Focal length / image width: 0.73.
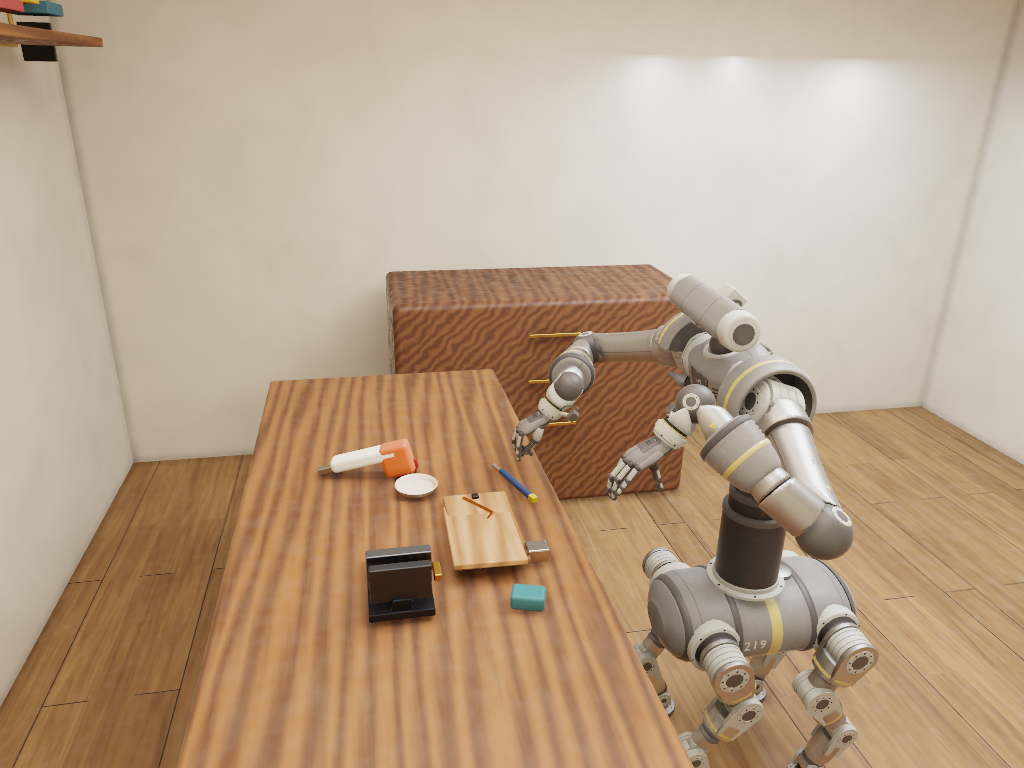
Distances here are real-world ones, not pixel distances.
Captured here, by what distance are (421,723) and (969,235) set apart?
13.543ft

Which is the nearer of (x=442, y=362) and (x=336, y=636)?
(x=336, y=636)

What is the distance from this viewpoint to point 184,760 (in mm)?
1183

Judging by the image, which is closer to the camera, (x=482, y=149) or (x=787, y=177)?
(x=482, y=149)

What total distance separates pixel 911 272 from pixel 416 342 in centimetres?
288.4

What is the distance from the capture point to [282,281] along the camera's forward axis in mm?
3525

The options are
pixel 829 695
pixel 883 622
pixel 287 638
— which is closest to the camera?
pixel 287 638

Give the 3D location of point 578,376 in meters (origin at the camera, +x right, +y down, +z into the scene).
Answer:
(0.163, -0.018, 1.857)

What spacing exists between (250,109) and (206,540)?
1822 mm

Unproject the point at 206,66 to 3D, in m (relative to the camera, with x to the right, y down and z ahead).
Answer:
(-1.266, -1.316, 3.139)

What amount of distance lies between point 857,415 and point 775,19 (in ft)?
7.273

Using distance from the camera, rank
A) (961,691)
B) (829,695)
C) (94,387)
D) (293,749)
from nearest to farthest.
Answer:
1. (293,749)
2. (829,695)
3. (961,691)
4. (94,387)

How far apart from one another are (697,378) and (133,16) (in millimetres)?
2743

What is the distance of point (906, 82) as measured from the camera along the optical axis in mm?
3778

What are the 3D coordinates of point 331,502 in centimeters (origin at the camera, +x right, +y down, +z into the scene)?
(-45.4, 29.8, 190.4)

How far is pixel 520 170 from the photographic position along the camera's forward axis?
355.6 centimetres

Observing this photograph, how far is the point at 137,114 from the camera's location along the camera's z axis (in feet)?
10.346

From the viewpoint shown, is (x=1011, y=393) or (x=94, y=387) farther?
(x=1011, y=393)

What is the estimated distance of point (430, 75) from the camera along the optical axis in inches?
130.89

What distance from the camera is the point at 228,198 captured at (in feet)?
10.974

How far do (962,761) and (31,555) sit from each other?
116.51 inches

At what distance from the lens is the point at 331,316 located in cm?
363.2

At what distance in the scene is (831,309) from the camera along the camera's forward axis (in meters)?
4.178
